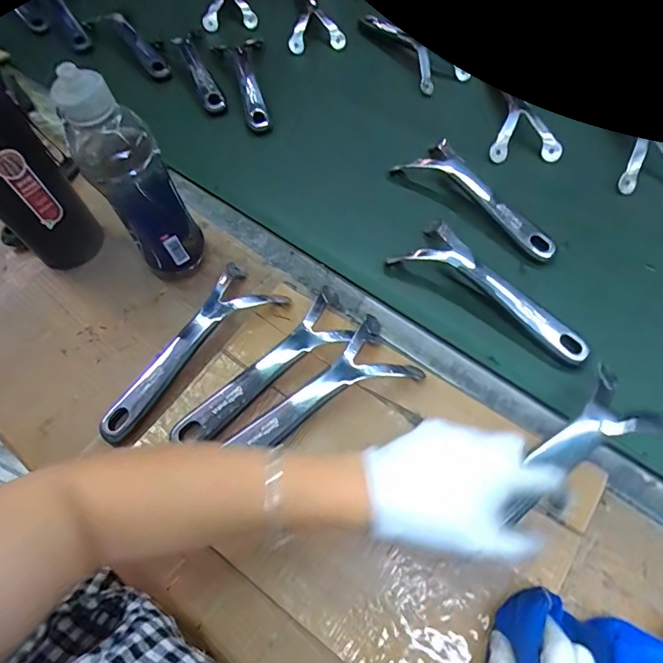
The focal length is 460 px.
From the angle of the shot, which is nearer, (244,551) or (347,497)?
(347,497)

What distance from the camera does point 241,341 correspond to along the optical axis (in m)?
0.478

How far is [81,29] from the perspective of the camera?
0.812m

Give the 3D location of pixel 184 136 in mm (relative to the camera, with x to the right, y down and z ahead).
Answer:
(-194, -258, 602)

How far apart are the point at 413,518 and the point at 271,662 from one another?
0.171 meters

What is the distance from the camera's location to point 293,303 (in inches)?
19.50

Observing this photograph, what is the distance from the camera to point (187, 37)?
75.7 cm

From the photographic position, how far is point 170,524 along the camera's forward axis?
0.303m

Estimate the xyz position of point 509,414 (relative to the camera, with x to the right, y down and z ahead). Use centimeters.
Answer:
(16.6, 7.7, 42.4)

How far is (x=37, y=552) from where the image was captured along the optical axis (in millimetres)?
247

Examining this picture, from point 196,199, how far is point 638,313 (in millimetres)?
530

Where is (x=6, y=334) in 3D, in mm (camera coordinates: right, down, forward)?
(-371, 3, 520)

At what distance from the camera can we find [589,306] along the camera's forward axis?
482mm

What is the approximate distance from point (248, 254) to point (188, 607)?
0.356 metres

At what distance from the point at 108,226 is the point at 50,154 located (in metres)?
0.128

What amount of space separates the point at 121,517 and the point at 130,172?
285 millimetres

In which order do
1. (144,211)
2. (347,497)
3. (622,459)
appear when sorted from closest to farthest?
(347,497), (622,459), (144,211)

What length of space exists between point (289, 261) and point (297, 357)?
0.142 m

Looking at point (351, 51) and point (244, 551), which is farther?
point (351, 51)

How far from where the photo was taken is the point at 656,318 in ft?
1.542

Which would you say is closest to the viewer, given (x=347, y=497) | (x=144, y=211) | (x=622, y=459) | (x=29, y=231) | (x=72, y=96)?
(x=347, y=497)

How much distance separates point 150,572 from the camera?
37.3 cm

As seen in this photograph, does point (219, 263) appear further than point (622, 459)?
Yes
